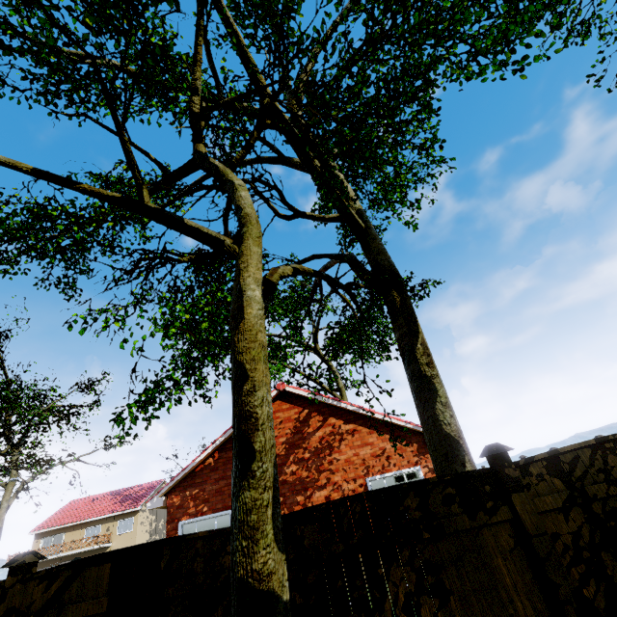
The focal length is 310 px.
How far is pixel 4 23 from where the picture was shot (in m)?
5.44

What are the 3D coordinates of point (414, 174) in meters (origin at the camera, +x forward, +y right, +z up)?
(18.05, 6.18, 7.87)

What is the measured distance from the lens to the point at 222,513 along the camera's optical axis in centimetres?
1123

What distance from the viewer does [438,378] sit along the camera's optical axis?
7.54 m

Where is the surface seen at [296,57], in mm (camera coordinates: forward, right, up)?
(5988, -234, 4875)

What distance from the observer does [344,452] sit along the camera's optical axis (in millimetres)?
11742

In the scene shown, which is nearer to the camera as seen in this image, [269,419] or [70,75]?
[269,419]

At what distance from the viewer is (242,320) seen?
11.0 feet

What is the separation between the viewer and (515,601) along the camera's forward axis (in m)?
3.14

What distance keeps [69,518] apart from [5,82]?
1952 inches

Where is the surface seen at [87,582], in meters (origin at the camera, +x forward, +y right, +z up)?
(3.71, -2.66, -3.29)

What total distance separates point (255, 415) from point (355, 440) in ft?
33.6

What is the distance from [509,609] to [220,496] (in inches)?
423

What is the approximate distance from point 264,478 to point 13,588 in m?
3.93

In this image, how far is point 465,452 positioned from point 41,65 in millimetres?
12095

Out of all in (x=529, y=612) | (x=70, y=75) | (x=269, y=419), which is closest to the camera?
(x=269, y=419)

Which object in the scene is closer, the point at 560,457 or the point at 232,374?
the point at 232,374

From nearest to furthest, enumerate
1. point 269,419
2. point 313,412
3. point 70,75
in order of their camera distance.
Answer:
point 269,419, point 70,75, point 313,412

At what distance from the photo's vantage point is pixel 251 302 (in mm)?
3500

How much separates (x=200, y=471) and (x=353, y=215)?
11.2 metres

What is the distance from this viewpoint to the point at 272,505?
8.11ft

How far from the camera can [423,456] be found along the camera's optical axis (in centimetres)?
1132

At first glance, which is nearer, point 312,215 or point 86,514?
point 312,215
